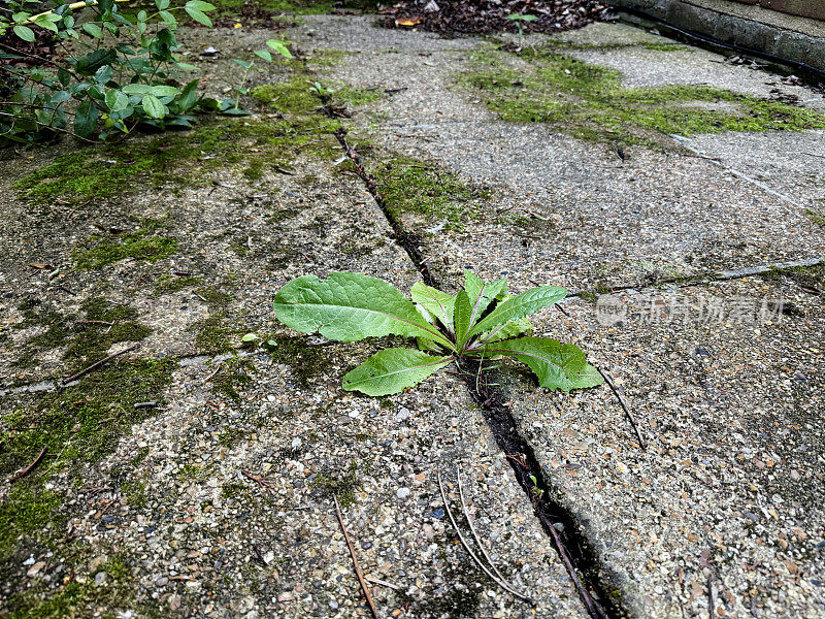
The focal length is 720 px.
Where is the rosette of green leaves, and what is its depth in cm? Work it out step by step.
Pixel: (432, 327)
Edges: (274, 308), (596, 370)
Apparent size = √((596 − 274)² + (370 − 308)²) = 328 px
True size ≈ 22.8 cm
Distance = focal length × true size ÷ apparent size = 720 × 22.8 ÷ 328 = 50.0 cm
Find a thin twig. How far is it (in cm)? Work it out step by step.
Pixel: (470, 550)
Edges: (436, 470), (531, 604)
Apparent size = √((531 − 436)² + (604 − 470)²) = 164 px
True size ≈ 8.7 cm
Distance = focal length × true size ÷ apparent size = 720 × 8.7 ÷ 164 = 38.2 cm
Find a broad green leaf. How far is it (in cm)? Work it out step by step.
Pixel: (351, 310)
Edges: (276, 297), (452, 345)
Apparent size = √((452 − 276)² + (345 − 297)²) = 182 px
True size ≈ 12.6 cm
Distance = focal length × true size ÷ apparent size = 720 × 12.6 ÷ 182 = 49.8 cm
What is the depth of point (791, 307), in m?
0.562
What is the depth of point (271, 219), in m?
0.660
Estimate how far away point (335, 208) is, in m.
0.680
